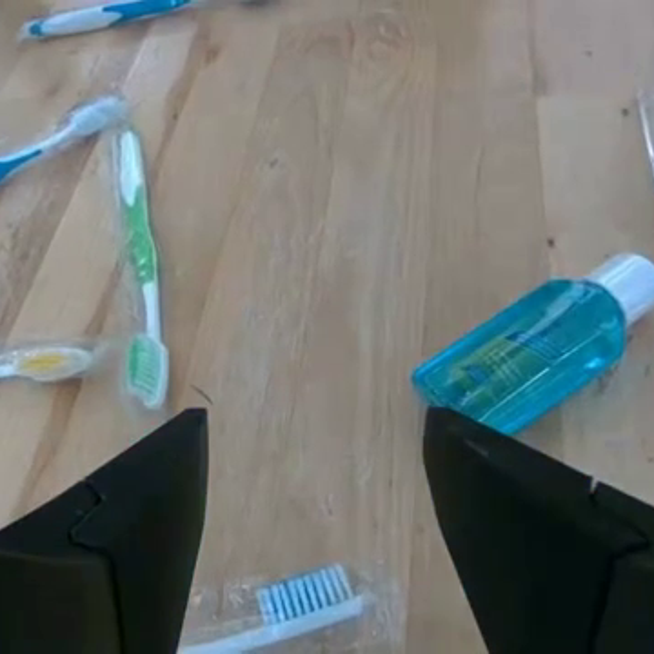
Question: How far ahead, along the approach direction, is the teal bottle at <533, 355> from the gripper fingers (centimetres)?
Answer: Something like 8 centimetres.

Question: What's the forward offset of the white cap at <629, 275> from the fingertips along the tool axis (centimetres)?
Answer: Roughly 10 centimetres.

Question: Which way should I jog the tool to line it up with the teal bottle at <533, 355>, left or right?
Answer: Right, judging by the image.

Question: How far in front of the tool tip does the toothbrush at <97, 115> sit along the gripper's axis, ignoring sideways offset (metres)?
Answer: 0.27 metres more.

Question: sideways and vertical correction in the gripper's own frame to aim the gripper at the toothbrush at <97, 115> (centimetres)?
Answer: Move the gripper 11 centimetres to the left and 5 centimetres up.

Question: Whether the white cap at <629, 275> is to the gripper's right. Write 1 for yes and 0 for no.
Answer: 1

